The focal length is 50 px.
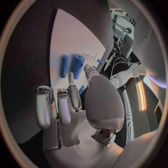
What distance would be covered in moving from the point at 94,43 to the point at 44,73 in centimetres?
18.7

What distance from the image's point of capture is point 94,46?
0.177m

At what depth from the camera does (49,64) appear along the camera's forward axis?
0.276 ft

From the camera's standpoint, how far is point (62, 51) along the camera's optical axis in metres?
0.092

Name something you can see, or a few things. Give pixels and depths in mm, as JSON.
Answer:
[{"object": "thinner blue cylinder", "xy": [63, 65], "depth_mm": 101}, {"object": "thick blue cylinder", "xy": [78, 64], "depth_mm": 123}]

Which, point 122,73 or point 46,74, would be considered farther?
point 122,73

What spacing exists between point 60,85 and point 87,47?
14.4 centimetres

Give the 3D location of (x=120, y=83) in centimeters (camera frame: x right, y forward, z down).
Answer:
(35.4, 36.3, -0.5)

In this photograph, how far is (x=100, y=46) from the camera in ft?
0.699

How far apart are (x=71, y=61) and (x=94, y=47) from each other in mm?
124

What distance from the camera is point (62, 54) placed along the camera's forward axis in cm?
9.6

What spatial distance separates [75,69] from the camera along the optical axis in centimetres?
13.1

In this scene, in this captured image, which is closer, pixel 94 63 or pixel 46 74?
pixel 46 74

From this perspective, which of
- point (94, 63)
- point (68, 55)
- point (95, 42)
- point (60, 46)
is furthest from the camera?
point (94, 63)

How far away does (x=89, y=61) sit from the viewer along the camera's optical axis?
0.189m

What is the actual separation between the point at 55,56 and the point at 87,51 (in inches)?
4.78

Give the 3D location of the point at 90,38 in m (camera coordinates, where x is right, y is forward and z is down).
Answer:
(0.028, 0.132, -0.124)

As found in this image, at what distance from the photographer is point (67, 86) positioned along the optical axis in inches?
7.57
